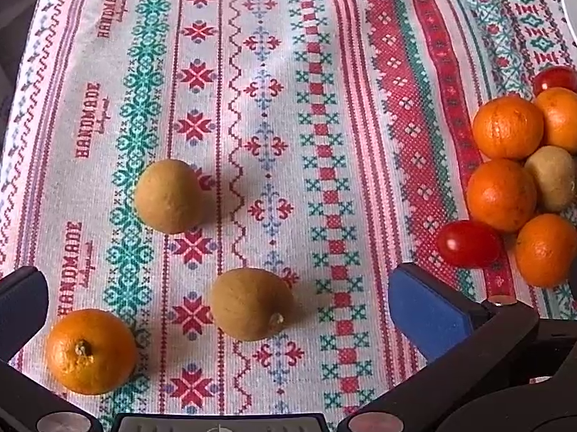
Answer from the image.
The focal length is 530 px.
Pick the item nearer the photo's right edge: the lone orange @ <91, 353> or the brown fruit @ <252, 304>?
The brown fruit
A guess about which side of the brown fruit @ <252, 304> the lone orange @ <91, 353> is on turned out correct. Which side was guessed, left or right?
Left
